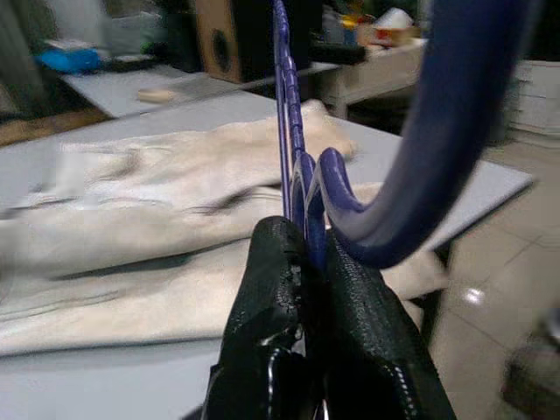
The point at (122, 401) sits 22.0 centimetres from the camera.
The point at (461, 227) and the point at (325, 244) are 31.6 centimetres apart.
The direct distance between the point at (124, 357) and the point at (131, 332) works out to 2.0 centimetres.
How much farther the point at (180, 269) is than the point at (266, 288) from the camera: 24.5 centimetres.
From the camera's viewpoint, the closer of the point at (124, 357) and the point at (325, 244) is the point at (325, 244).
